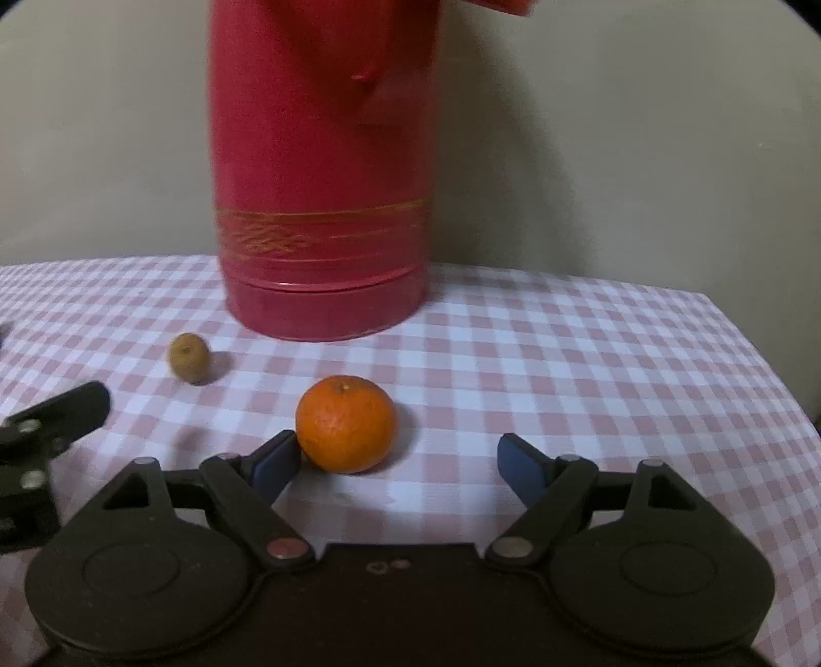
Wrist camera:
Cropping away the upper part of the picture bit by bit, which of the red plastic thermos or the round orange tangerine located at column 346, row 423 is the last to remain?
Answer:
the round orange tangerine
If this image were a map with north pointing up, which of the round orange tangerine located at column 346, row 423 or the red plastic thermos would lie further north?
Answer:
the red plastic thermos
